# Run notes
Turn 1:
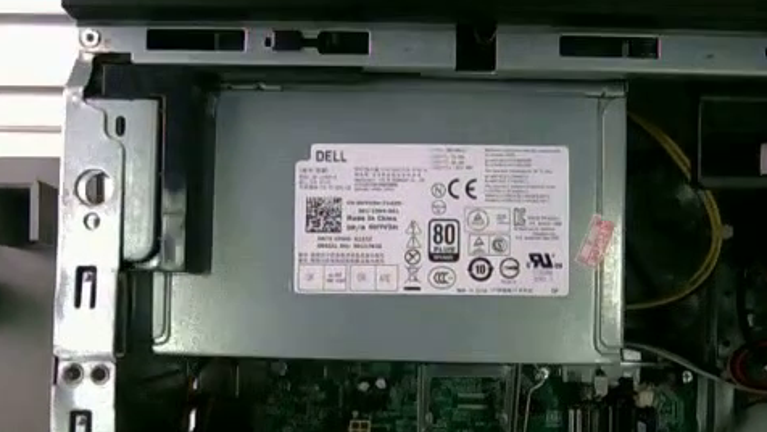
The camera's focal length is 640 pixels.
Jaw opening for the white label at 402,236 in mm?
42 mm.
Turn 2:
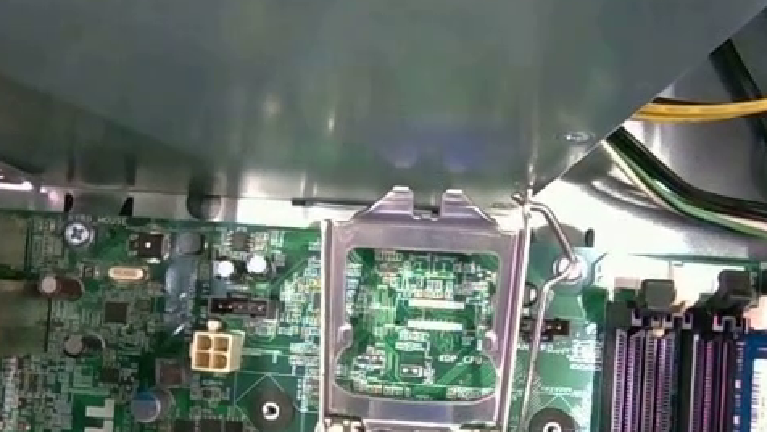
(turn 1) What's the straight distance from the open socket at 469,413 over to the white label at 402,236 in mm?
163 mm.
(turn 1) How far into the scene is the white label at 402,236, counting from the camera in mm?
180 mm.
